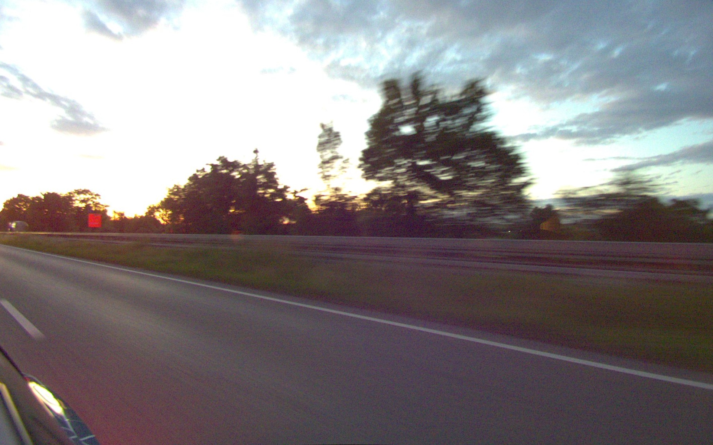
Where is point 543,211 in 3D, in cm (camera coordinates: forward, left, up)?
(1923, -1000, 49)

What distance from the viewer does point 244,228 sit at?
36.3 m

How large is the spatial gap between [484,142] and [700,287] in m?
14.0

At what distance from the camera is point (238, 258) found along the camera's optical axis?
444 inches

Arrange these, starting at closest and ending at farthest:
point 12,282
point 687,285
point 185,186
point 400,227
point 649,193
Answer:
point 687,285 < point 12,282 < point 649,193 < point 400,227 < point 185,186

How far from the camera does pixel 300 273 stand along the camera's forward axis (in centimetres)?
817

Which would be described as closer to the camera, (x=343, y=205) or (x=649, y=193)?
(x=649, y=193)

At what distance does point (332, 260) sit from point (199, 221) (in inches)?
1487

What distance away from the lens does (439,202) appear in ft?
74.2

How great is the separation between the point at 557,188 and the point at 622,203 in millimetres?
2757

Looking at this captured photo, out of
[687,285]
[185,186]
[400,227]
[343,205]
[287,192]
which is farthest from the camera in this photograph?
[185,186]

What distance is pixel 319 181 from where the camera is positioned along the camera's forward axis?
2820cm

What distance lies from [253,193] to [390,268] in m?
28.1

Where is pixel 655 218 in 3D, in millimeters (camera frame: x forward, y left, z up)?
(16257, -13380, 120)

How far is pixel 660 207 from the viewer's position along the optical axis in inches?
638

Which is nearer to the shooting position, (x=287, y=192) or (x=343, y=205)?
(x=343, y=205)

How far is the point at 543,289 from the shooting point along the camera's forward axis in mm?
6017

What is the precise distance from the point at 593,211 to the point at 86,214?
278ft

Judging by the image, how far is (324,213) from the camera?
28.4 metres

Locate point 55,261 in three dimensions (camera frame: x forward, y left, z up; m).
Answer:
(17.60, 14.03, -1.86)

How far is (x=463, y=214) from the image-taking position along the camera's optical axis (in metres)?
22.3

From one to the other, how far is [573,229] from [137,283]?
18.8 m

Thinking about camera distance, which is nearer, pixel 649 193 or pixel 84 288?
pixel 84 288
